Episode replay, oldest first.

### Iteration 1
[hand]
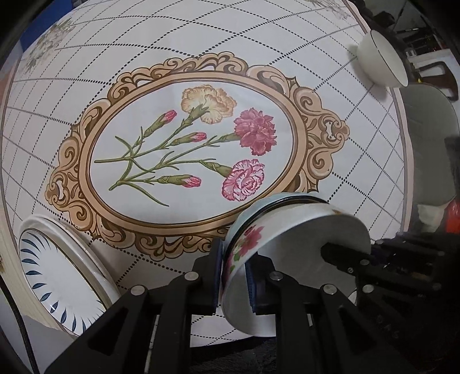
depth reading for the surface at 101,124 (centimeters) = 13.8
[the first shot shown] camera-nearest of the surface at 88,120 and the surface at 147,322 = surface at 147,322

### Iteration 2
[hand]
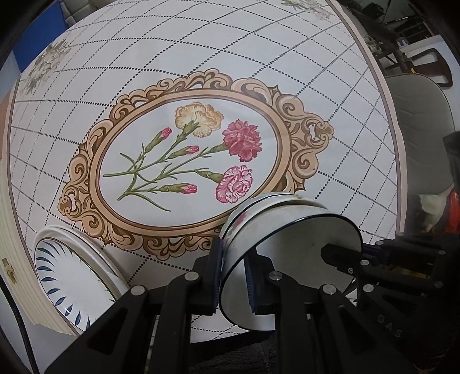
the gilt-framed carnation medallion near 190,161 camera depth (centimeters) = 18.7
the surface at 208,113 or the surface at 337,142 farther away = surface at 337,142
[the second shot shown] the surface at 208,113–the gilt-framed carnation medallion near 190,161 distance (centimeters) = 5.9
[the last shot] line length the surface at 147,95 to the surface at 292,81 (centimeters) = 18.5

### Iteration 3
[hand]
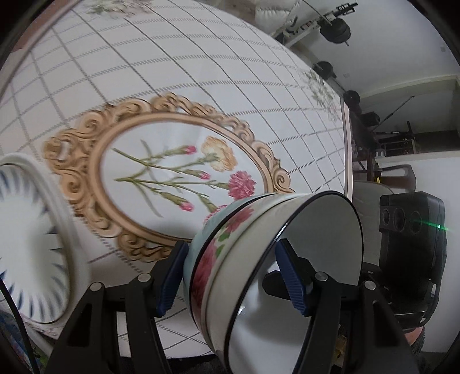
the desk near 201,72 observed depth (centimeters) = 21.1
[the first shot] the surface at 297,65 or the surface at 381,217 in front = surface at 297,65
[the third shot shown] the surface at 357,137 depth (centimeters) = 198.1
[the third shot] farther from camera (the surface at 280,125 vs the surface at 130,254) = surface at 280,125
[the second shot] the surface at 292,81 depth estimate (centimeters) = 19.0
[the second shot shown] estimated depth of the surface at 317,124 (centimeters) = 20.2
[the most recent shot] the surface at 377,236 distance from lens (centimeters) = 45.8
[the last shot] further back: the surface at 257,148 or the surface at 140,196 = surface at 257,148
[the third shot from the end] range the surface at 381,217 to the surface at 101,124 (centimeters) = 42.2
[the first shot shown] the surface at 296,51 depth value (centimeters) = 15.7
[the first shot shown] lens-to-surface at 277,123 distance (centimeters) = 16.8
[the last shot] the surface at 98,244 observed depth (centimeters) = 15.2
